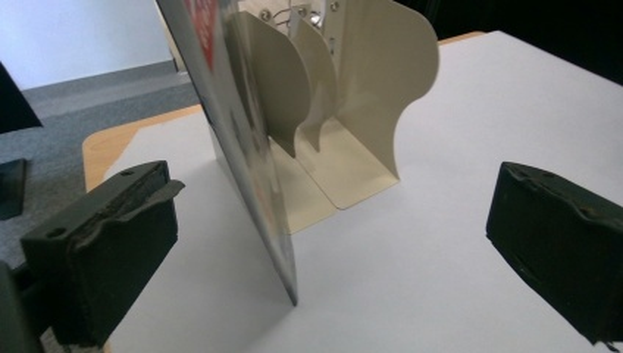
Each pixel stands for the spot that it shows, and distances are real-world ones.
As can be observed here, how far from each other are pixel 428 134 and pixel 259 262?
27.7cm

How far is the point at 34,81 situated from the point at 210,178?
5.315 feet

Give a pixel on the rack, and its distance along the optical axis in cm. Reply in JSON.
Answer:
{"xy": [353, 111], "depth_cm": 39.6}

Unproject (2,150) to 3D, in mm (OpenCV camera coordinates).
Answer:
(-1248, -105, 1279)

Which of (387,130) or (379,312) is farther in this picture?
(387,130)

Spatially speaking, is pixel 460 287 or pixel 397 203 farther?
pixel 397 203

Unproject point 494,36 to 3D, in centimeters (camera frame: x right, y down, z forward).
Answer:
(37.0, -28.5, 64.1)

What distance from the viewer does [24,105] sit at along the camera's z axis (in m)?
1.01

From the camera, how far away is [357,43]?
342 millimetres

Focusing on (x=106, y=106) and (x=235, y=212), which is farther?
(x=106, y=106)

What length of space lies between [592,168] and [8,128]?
1491mm

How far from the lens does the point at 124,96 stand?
155.1cm

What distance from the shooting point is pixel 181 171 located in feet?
1.22

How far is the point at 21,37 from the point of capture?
1303 millimetres

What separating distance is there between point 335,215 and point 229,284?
0.12 meters

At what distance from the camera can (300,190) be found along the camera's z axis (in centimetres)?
35.2

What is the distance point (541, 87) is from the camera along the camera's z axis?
0.52 metres

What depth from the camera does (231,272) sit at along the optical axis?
0.29 metres
